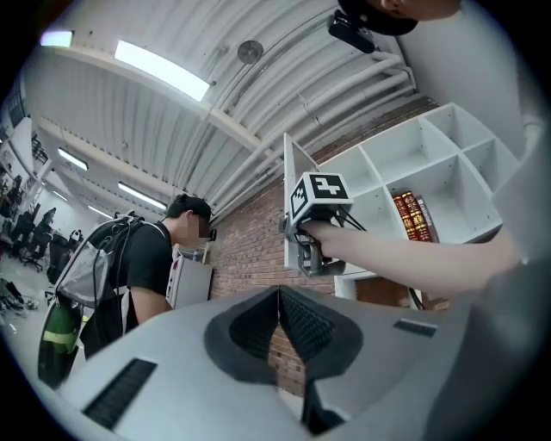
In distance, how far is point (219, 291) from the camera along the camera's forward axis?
1687mm

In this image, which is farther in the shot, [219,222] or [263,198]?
[219,222]

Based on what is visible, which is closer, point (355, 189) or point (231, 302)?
point (231, 302)

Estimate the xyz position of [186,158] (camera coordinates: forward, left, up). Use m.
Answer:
(1.807, 1.514, 1.053)

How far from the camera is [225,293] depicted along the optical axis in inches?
61.92

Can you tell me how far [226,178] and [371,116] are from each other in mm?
2288

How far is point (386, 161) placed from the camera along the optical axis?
2.060ft

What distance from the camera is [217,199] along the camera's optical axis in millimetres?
2085

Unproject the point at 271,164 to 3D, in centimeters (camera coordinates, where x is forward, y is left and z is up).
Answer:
(146.7, 5.6, 68.2)

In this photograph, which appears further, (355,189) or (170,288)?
(170,288)

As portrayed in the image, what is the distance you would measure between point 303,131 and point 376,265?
4.409ft

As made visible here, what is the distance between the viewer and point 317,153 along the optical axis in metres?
1.293

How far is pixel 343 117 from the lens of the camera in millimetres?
936

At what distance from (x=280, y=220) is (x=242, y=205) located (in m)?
1.112

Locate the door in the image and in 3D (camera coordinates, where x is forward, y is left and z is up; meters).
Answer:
(294, 173), at (0.469, -0.066, 0.180)

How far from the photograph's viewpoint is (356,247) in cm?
16.7

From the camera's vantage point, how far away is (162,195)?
2401 mm

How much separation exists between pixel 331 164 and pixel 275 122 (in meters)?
1.130
